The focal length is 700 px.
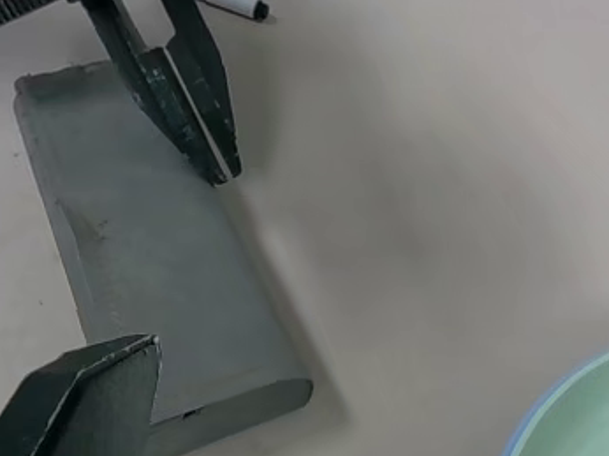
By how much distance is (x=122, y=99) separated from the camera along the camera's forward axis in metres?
0.26

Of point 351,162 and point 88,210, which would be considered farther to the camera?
point 351,162

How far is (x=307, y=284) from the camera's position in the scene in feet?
0.80

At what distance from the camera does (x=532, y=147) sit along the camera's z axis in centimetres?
30.3

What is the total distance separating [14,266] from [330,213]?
0.372ft

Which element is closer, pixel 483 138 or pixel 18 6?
pixel 18 6

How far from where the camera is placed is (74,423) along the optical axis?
73mm

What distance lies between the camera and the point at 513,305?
0.816 feet

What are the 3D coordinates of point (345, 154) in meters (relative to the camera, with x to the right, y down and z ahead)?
(0.017, -0.029, 0.282)

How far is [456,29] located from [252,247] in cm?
17.0

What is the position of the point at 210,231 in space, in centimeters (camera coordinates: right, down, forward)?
(-3.1, 0.1, 23.0)

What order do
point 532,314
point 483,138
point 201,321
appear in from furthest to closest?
point 483,138
point 532,314
point 201,321

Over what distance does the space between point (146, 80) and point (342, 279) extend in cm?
9.5

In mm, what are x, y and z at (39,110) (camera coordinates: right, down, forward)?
(-96, -42, 254)

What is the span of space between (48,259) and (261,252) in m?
0.07

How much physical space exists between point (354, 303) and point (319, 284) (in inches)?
0.56

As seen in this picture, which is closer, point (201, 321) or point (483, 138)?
point (201, 321)

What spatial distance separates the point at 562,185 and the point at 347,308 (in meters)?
0.12

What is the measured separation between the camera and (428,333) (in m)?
0.24

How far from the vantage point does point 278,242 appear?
0.26 m

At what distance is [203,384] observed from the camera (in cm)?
19.4

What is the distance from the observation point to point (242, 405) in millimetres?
199

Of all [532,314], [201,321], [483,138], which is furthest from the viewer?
[483,138]
